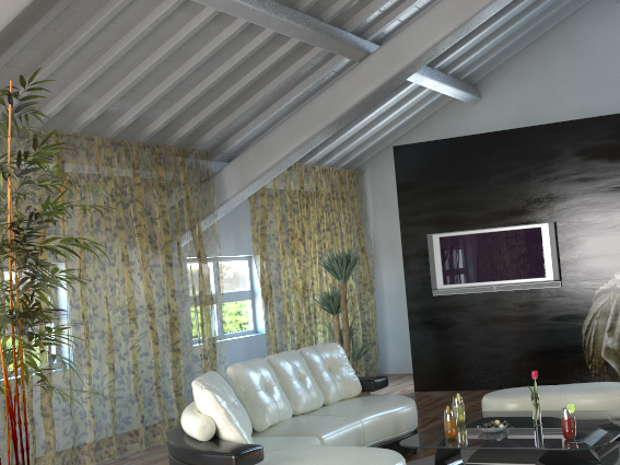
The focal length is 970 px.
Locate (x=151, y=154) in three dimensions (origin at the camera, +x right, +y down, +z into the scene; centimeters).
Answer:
(-198, -97, 1219)

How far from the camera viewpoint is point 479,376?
9844 mm

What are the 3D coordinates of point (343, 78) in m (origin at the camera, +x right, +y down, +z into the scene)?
(0.31, -1.40, 8.79)

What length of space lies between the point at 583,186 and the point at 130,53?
4605mm

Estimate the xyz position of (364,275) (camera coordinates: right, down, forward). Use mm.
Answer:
(1425, 1105, 25170)

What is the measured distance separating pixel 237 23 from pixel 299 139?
173 cm

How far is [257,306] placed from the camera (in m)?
11.6

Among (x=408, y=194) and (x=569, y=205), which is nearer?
(x=569, y=205)

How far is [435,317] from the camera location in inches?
397

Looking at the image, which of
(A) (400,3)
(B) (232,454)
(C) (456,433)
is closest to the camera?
(B) (232,454)

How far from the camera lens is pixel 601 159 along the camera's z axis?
927 cm

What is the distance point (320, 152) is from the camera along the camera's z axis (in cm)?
1109

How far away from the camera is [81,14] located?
6474mm

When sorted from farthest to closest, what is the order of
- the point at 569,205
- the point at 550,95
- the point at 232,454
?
the point at 550,95, the point at 569,205, the point at 232,454

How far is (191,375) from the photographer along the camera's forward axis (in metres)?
12.9

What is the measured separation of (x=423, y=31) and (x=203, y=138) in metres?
2.32

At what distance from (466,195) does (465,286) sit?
0.93 m

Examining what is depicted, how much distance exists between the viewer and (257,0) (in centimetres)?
709

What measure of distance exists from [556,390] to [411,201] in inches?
149

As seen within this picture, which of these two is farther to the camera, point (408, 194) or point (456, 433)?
point (408, 194)

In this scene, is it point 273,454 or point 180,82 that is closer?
point 273,454

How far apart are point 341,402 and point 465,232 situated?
3.49m

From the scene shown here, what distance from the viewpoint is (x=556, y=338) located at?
9476 millimetres
